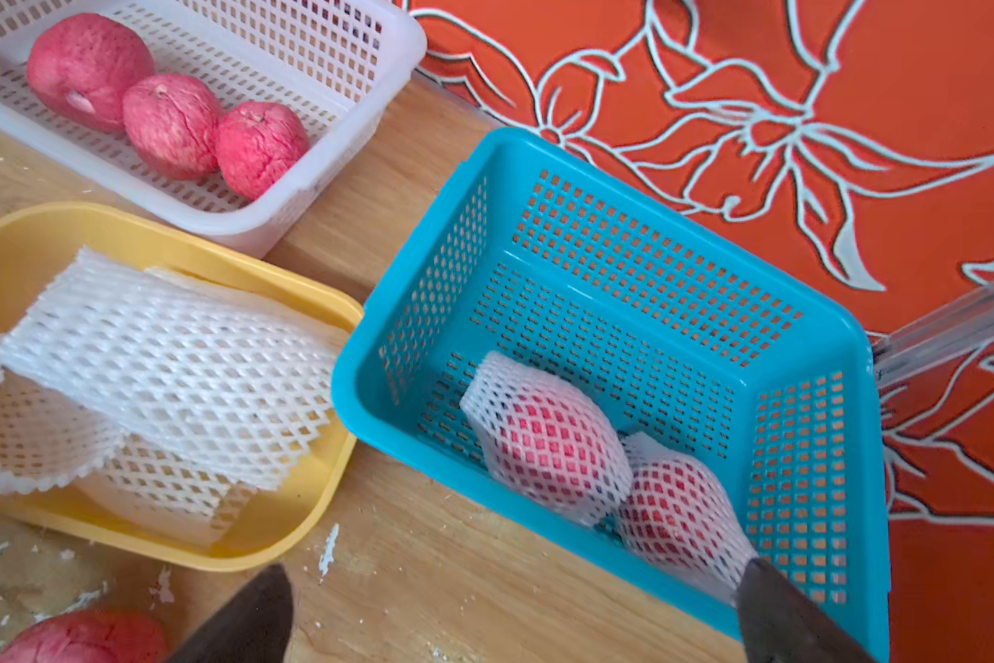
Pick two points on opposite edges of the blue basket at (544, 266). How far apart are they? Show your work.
Actual size ≈ 35.4 cm
Edges: (396, 260), (886, 524)
Size in pixels = √((886 − 396)² + (524 − 260)²) = 557 px
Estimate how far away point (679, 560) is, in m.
0.31
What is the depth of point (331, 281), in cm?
40.7
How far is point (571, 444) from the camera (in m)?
0.31
